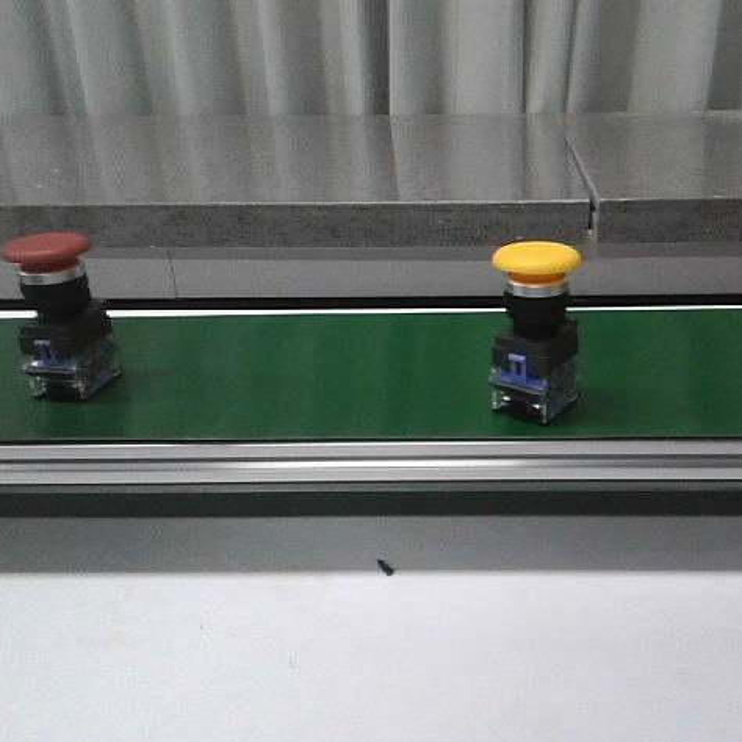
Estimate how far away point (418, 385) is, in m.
0.385
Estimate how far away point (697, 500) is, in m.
0.409
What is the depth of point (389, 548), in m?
0.377
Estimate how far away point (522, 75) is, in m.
1.206
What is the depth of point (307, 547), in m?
0.378
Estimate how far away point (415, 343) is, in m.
0.434
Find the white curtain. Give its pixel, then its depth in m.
(35, 58), 1.271 m
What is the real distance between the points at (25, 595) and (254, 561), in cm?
10.1
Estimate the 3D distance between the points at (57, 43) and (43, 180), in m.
0.237
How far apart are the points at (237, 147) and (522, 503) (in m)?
1.095
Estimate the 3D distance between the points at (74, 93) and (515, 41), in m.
0.772
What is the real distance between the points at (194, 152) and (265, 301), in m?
0.738
